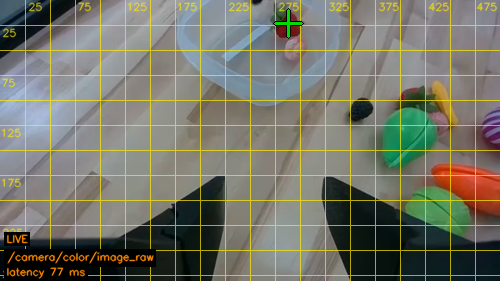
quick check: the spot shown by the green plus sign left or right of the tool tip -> right
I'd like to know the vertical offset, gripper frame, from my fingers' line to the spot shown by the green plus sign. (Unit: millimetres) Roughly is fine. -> 89 up
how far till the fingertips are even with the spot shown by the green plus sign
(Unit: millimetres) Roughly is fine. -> 249
